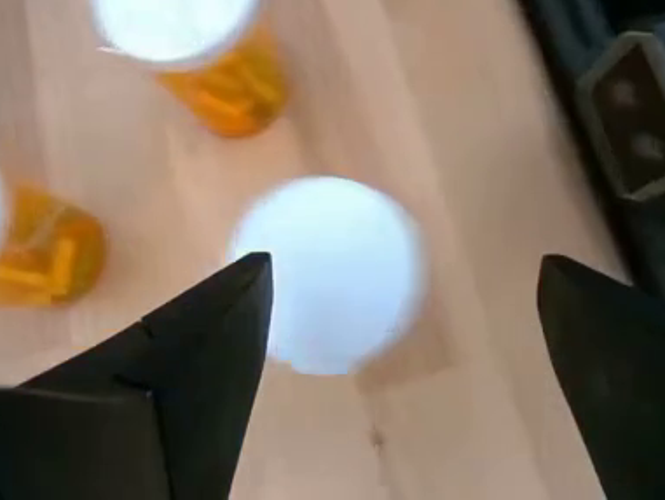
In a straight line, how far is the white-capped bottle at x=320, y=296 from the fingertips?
about 2.8 cm
